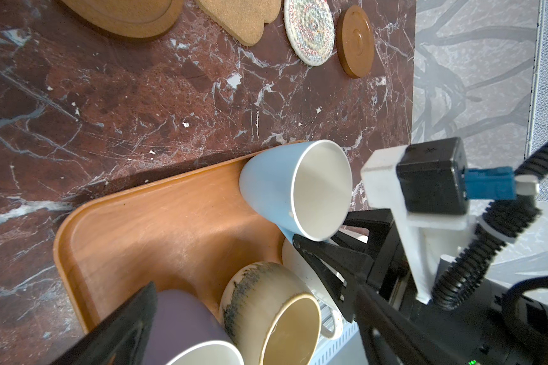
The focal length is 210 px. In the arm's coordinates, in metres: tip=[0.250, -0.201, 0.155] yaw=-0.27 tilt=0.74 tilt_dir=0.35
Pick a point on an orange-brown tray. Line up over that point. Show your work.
Orange-brown tray: pixel (176, 232)
Spot straight below the gripper: (166, 225)
Gap right in the picture ≈ 0.010 m
Gap up in the picture ≈ -0.009 m
Picture right, in the arm's axes = (cos(yaw), sin(yaw)) = (cos(-0.27), sin(-0.27)) = (0.964, -0.267)
Picture up, in the arm's axes = (-sin(yaw), cos(yaw)) = (0.267, 0.964)
Move = gap right × picture right + gap up × picture up = 0.010 × (0.964, -0.267) + (-0.009) × (0.267, 0.964) = (0.007, -0.011) m
Target = tip + move = (0.250, -0.201) + (0.007, -0.011) = (0.257, -0.212) m
Distance to move = √(0.007² + (-0.011)²) = 0.013 m
Lined up before the move (within 0.02 m)? 0.013 < 0.02, so yes
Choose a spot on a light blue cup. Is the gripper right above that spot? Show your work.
Light blue cup: pixel (287, 170)
Spot straight below the gripper: (166, 225)
Gap right in the picture ≈ 0.071 m
Gap up in the picture ≈ 0.051 m
Picture right, in the arm's axes = (cos(yaw), sin(yaw)) = (cos(-0.27), sin(-0.27)) = (0.964, -0.267)
Picture up, in the arm's axes = (-sin(yaw), cos(yaw)) = (0.267, 0.964)
Move = gap right × picture right + gap up × picture up = 0.071 × (0.964, -0.267) + 0.051 × (0.267, 0.964) = (0.082, 0.030) m
Target = tip + move = (0.250, -0.201) + (0.082, 0.030) = (0.332, -0.171) m
Distance to move = √(0.082² + 0.030²) = 0.087 m
Lined up (within 0.02 m)? 0.087 ≥ 0.02, so no
